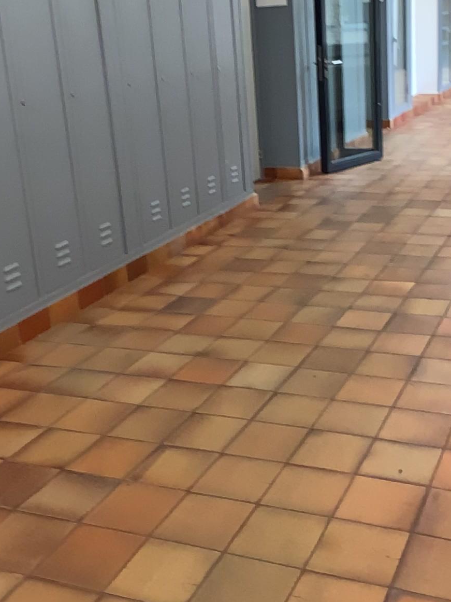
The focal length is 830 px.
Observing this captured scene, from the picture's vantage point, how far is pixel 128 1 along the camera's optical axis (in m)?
4.80

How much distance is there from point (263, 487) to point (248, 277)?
2.23 meters

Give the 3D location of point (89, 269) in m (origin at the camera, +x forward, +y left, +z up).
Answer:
(4.77, 0.77, 0.18)

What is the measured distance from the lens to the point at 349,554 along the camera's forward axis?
2.41 m

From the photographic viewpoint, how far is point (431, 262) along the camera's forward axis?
15.8 ft

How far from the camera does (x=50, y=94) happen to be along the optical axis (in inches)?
168

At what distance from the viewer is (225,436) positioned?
10.2 ft

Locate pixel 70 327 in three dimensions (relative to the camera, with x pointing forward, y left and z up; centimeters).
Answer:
(430, 79, -13)

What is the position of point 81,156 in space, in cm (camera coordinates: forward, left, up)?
(459, 80, 80)

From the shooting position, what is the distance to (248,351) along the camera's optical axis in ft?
12.6

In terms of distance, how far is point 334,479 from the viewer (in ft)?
9.09

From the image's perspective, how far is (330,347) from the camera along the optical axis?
381 centimetres

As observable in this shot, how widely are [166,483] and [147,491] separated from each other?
0.07m

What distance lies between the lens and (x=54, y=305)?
453cm
